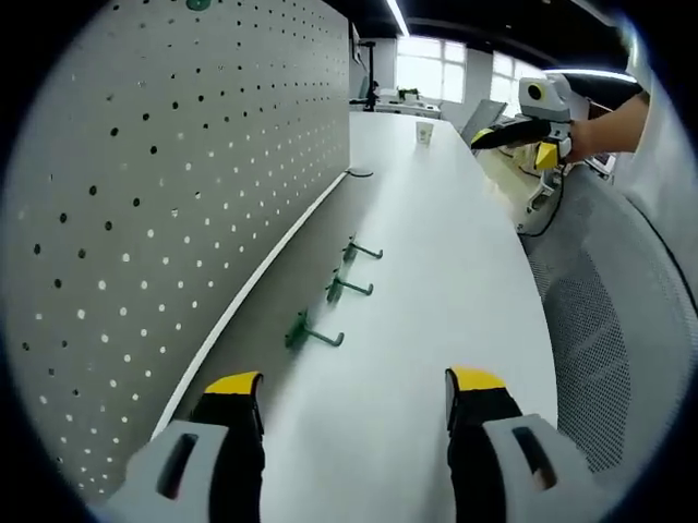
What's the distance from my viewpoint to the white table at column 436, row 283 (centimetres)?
It's roughly 25.0cm from the lens.
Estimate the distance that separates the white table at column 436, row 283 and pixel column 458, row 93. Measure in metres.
The distance is about 6.000m.
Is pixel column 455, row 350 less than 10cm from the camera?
no
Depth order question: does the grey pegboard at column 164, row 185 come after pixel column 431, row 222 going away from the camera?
no
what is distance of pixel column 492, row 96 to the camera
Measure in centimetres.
362.0cm from the camera.
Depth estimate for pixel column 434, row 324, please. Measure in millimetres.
Depth: 212mm.
